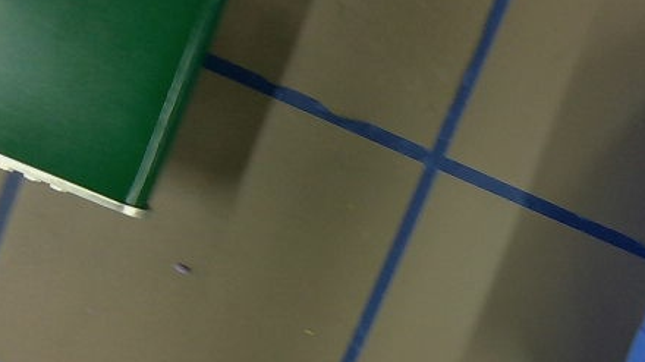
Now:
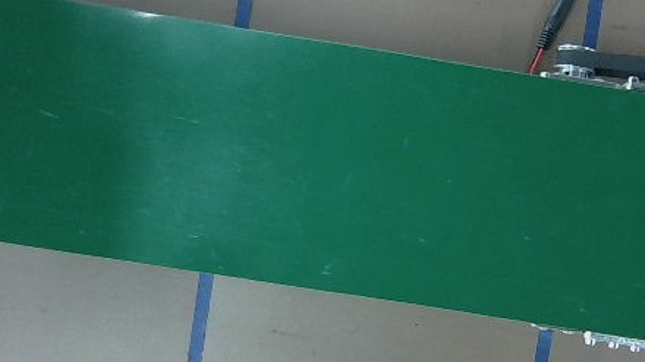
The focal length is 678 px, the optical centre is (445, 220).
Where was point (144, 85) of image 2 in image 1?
out of view
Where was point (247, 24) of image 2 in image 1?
out of view
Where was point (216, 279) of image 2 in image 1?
out of view
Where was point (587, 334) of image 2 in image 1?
out of view
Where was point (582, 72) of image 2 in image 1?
out of view
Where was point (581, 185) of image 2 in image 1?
out of view
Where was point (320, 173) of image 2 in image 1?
out of view
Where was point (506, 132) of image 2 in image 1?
out of view
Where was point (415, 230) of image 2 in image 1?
out of view
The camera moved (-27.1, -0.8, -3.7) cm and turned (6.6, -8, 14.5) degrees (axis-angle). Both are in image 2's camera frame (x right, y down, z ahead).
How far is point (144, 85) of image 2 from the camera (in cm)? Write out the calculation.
Same point in image 1: out of view, so can't triangulate
Estimated depth ~ 40.8 cm
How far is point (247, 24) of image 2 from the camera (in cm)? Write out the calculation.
Same point in image 1: out of view, so can't triangulate
Estimated depth ~ 47.1 cm
